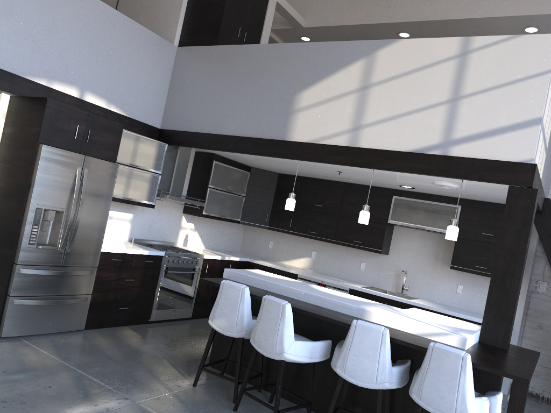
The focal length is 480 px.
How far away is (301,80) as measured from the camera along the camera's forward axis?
5.18 m

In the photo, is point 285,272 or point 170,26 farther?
point 285,272

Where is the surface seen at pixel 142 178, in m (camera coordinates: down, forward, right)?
(-0.42, 5.66, -1.57)

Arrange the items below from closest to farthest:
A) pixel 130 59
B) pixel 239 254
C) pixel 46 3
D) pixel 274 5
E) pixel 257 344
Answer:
1. pixel 257 344
2. pixel 46 3
3. pixel 130 59
4. pixel 274 5
5. pixel 239 254

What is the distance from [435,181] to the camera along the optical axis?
5163mm

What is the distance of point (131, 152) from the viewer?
5.46 meters

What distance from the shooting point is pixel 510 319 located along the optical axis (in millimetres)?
3849

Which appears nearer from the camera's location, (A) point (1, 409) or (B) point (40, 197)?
(A) point (1, 409)

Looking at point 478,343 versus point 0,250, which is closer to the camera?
point 478,343

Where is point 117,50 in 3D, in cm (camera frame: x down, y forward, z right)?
(-188, 549, -182)

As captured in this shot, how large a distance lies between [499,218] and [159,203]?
435 cm

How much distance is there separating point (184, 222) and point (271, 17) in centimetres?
318

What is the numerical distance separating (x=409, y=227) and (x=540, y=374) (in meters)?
2.44

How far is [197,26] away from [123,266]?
3211mm

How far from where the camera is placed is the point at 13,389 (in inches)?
131

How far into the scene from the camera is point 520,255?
3871mm

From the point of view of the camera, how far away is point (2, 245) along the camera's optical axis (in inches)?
171

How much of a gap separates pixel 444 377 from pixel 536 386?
3918 mm

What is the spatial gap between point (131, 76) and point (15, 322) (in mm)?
3044

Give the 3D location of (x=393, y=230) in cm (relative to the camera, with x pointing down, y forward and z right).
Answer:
(24, 682, 169)

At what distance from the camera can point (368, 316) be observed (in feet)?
12.7

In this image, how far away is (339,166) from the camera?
5549 millimetres

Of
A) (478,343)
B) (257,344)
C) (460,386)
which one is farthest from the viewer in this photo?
(478,343)
